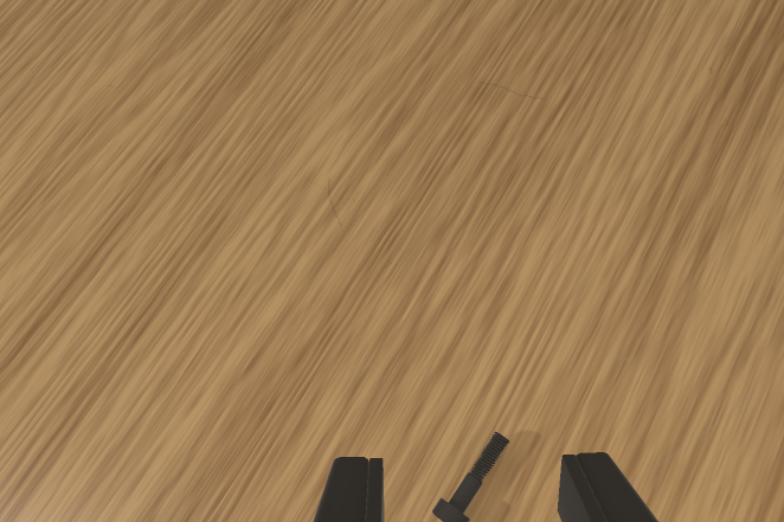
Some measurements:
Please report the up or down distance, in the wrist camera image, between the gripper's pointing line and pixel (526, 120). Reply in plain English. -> In the gripper's own frame, pixel (526, 120)'s up/down displacement from the approach line is 50 mm up.
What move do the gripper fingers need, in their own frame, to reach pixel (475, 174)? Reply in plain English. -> To touch pixel (475, 174), the robot must shift its gripper 20 mm right, 29 mm up and 169 mm forward.
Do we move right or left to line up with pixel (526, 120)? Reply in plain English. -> To line up with pixel (526, 120), the gripper must shift right.
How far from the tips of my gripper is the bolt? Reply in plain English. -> From the fingertips, the distance to the bolt comes to 96 mm.
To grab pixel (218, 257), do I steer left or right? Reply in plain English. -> Pixel (218, 257) is positioned to the gripper's left.
